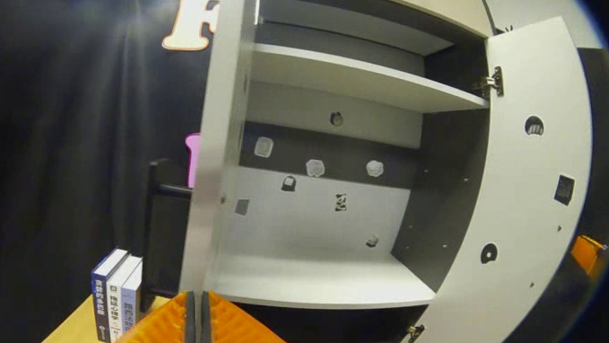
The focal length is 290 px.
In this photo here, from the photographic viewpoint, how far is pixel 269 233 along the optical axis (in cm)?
73.6

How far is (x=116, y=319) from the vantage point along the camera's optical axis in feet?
1.592

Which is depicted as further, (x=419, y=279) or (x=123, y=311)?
(x=419, y=279)

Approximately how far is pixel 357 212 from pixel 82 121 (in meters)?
0.890

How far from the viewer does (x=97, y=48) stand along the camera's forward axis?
2.188ft

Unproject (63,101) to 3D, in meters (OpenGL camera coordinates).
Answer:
(-0.661, 0.235, -0.573)

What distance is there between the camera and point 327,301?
499 mm

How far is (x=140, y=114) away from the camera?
0.866 metres

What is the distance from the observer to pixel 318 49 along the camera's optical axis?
26.07 inches

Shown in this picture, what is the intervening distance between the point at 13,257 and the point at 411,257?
108.3 centimetres

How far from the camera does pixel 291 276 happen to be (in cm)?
59.1

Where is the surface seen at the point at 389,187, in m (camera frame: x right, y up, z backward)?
(0.239, -0.048, -0.772)

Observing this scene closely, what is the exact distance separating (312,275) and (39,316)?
0.888m

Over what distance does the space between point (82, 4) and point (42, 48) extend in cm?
23.4

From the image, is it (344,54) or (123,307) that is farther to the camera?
(344,54)

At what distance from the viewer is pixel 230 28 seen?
0.134 m

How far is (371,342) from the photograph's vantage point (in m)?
0.603

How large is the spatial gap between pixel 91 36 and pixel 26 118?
39.0 centimetres

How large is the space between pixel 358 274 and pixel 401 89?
0.459 m

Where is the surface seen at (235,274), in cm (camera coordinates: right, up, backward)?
(-12.7, -23.9, -54.0)
